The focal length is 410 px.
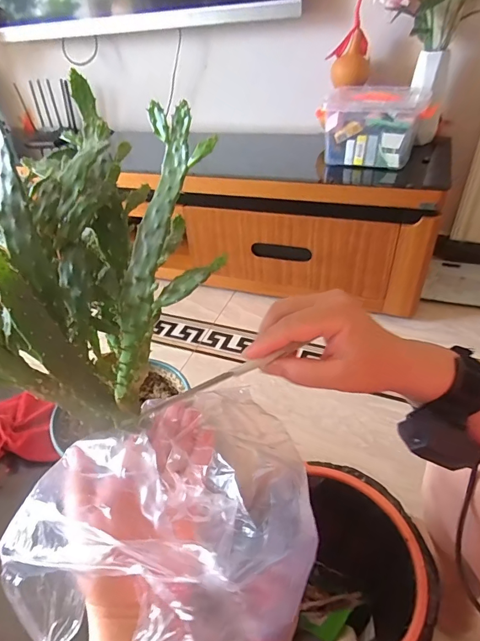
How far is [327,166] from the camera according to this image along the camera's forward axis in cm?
123.6

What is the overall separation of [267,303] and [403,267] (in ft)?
1.488

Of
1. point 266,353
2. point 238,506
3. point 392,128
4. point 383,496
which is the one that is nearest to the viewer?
point 238,506

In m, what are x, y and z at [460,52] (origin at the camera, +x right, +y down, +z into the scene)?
(0.618, -0.750, 1.239)

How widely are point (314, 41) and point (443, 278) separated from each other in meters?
0.882

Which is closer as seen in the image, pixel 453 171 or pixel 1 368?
pixel 1 368

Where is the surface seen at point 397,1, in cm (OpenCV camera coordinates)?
(42.3, -86.2, 119.5)

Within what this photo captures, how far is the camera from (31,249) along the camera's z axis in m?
0.249

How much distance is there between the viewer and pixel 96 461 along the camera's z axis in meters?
0.276

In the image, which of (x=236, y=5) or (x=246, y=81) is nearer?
(x=236, y=5)

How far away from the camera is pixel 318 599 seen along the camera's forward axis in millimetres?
613

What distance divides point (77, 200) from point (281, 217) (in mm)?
997

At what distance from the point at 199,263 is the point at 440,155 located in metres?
0.894

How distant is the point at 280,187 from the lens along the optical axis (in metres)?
1.181

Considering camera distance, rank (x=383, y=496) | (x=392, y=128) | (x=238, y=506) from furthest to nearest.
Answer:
(x=392, y=128)
(x=383, y=496)
(x=238, y=506)

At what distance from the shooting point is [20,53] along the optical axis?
184.4cm

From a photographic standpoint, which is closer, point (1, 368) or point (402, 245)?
point (1, 368)

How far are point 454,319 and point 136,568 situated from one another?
1.368 metres

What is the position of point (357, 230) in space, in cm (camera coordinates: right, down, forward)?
(33.3, -25.1, 121.6)

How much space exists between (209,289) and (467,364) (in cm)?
121.6

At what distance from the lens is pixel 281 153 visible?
5.237 ft

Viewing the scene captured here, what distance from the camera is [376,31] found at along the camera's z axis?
48.09 inches

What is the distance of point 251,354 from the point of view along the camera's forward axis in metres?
0.323
